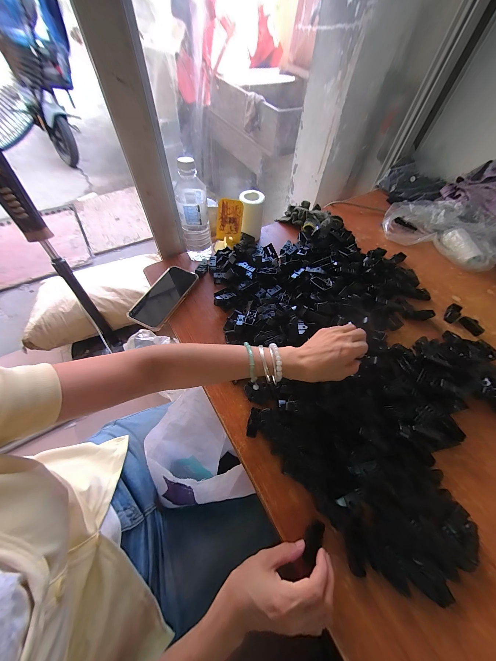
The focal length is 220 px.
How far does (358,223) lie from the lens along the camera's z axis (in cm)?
71.8

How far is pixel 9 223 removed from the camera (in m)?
1.54

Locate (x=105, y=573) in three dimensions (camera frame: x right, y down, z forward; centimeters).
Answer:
(-17.6, 29.9, 27.3)

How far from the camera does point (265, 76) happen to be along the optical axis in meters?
1.57

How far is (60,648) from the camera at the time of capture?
180mm

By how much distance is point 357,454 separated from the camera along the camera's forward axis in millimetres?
331

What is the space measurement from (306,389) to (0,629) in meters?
0.37

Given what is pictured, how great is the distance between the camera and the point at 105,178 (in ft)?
6.20

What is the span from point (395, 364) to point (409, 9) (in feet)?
3.21

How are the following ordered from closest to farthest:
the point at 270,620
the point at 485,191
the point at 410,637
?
the point at 270,620, the point at 410,637, the point at 485,191

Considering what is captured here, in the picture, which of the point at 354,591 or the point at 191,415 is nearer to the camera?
the point at 354,591

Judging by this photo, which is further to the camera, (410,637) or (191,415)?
(191,415)

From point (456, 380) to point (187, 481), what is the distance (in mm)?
498

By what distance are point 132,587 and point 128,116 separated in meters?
0.76

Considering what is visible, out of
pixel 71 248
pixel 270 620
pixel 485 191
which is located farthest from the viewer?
pixel 71 248

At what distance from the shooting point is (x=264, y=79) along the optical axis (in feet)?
5.32

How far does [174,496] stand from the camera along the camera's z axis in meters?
0.40

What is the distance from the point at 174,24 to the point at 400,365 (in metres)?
2.51

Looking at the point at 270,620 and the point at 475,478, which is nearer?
the point at 270,620

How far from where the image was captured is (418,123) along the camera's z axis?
2.367 ft

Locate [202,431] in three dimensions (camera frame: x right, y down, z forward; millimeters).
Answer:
(-105, 234, 514)

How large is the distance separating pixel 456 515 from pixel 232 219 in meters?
0.66

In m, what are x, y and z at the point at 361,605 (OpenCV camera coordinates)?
(0.138, 0.335, 0.270)
